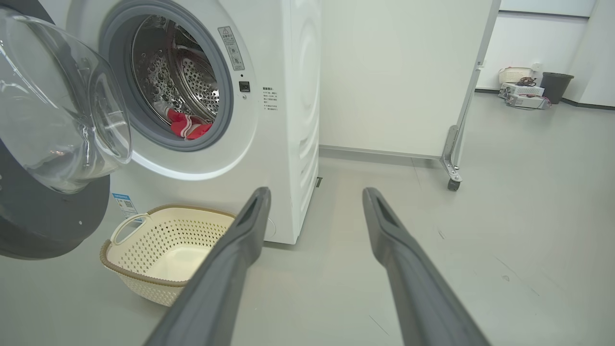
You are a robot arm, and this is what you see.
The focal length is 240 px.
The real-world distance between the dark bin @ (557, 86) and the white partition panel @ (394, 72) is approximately 246.2 cm.
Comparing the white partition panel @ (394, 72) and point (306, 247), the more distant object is the white partition panel @ (394, 72).
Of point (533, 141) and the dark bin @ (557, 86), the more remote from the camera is the dark bin @ (557, 86).
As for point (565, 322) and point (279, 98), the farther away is point (565, 322).
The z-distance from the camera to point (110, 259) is 50.5 cm.
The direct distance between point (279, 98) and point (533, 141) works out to 186.7 cm.
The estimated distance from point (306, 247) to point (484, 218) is 67.6 cm.
